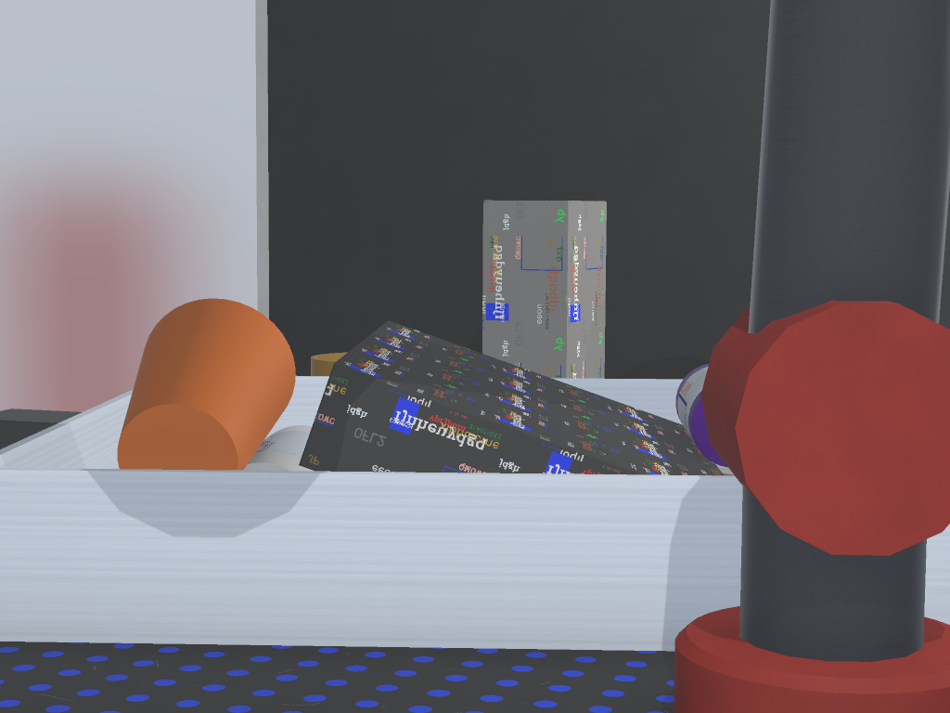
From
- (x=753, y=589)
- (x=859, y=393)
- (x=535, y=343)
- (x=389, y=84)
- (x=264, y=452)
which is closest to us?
(x=859, y=393)

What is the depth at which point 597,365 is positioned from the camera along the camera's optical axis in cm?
124.5

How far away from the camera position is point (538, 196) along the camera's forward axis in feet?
4.618

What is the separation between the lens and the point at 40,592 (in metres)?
0.696

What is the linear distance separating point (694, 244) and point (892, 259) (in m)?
0.836

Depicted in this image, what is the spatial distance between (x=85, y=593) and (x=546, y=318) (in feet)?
1.838

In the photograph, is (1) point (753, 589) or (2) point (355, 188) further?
(2) point (355, 188)

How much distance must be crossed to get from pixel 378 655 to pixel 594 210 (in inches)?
23.93

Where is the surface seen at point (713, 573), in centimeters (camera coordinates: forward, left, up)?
(68.6, -10.1, -9.2)

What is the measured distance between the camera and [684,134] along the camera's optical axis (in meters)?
1.365

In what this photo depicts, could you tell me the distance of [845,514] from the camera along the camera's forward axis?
0.530 m

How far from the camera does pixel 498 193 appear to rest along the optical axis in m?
1.418

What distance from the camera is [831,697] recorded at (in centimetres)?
52.7

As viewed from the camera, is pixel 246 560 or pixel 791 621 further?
pixel 246 560

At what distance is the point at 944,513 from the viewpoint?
530 millimetres

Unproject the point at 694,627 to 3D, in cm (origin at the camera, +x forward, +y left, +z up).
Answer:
(59.3, -8.1, -9.9)

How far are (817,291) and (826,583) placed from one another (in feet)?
0.324
